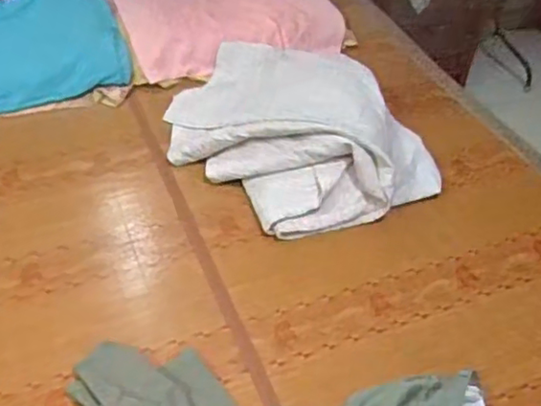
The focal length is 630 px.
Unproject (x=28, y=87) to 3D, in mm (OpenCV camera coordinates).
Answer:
(-601, -286, 1548)

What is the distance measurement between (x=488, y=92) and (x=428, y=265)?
1.40 m

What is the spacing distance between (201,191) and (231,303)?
0.927ft

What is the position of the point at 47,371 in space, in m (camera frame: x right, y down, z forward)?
(-0.368, 0.277, 1.029)

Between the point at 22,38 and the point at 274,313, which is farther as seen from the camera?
the point at 22,38

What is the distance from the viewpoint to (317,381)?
1.06 metres

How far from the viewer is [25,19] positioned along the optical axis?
166.2cm

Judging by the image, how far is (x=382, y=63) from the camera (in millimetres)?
1668

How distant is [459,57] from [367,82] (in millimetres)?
904

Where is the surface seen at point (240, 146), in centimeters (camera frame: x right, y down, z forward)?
(-6.5, -12.5, 137.3)

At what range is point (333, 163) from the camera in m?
1.30

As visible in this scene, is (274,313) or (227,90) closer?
(274,313)

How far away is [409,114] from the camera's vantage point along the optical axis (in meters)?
1.54

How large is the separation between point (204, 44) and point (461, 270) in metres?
0.90

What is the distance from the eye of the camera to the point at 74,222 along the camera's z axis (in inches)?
50.75

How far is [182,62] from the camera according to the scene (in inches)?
64.45

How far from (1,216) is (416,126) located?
967mm

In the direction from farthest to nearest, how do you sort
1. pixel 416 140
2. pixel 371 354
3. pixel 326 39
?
pixel 326 39
pixel 416 140
pixel 371 354

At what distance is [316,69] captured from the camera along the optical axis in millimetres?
1496

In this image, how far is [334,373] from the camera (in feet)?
3.50

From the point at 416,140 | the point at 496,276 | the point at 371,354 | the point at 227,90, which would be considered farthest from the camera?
the point at 227,90

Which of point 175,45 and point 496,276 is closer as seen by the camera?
point 496,276

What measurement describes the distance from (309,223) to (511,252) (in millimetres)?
422
